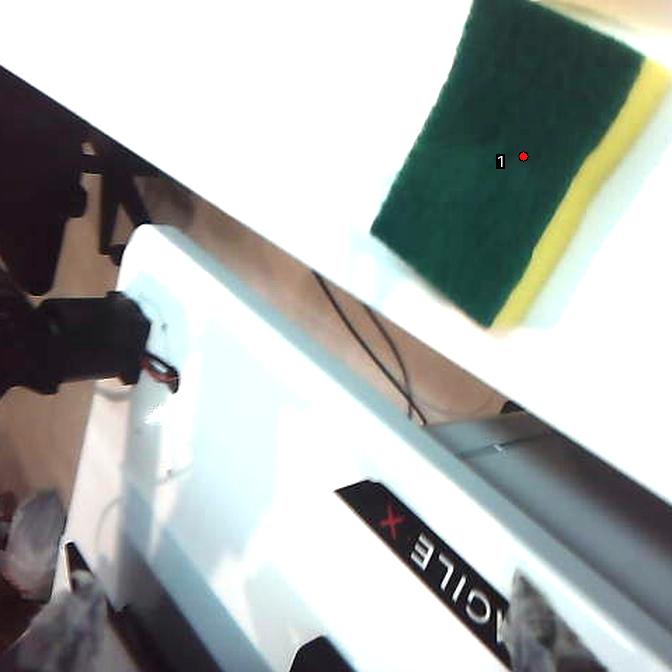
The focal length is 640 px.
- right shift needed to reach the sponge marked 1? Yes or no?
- yes
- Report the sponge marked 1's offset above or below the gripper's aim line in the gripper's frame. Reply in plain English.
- Looks like 18 millimetres up.
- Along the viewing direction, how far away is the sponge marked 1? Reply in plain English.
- Maybe 223 millimetres.
